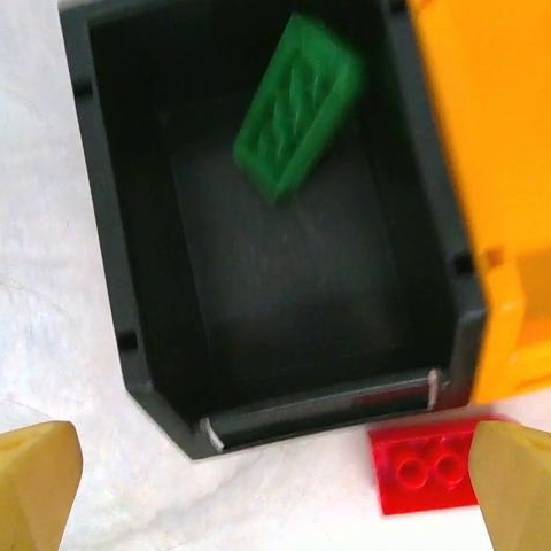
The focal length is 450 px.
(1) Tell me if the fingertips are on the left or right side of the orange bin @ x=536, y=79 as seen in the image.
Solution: Left.
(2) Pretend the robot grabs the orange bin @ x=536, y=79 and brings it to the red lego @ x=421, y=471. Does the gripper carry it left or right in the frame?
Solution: Left.
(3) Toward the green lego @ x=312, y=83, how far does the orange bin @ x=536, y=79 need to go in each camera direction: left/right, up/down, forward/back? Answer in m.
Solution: Left by 0.112 m; down by 0.014 m; back by 0.027 m.
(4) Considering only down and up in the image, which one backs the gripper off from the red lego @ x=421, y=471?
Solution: Up.
